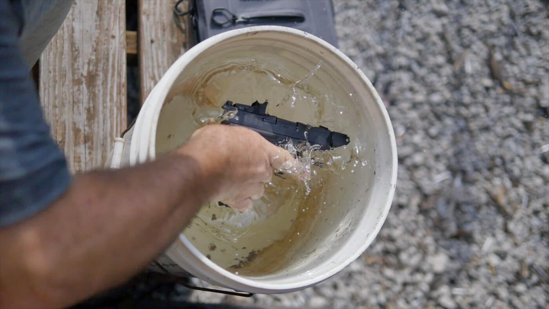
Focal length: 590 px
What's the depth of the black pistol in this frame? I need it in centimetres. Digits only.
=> 77.7
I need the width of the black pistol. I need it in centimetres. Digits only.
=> 3.5
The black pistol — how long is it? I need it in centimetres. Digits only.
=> 16.9
